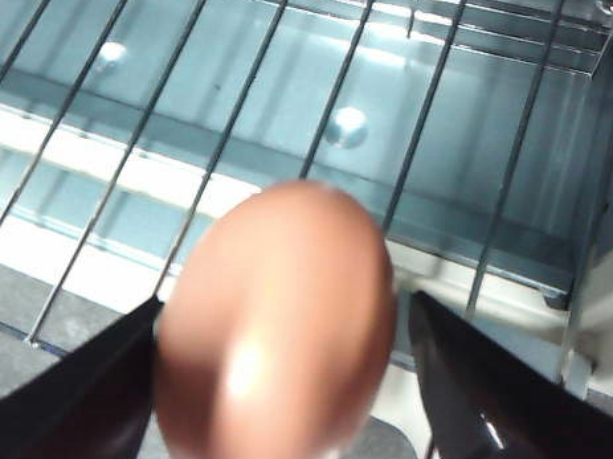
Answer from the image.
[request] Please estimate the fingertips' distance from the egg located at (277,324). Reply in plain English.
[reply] Estimated at 2.9 centimeters.
